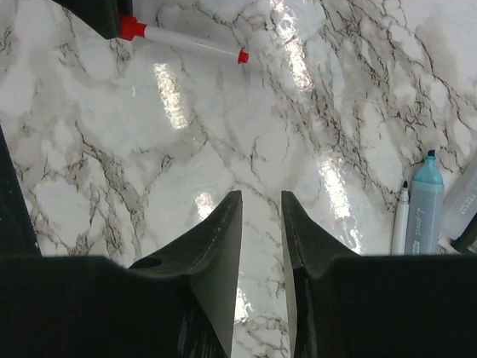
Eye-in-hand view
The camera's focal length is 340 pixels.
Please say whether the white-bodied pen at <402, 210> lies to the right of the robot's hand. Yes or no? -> Yes
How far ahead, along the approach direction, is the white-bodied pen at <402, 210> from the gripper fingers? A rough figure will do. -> ~5 cm
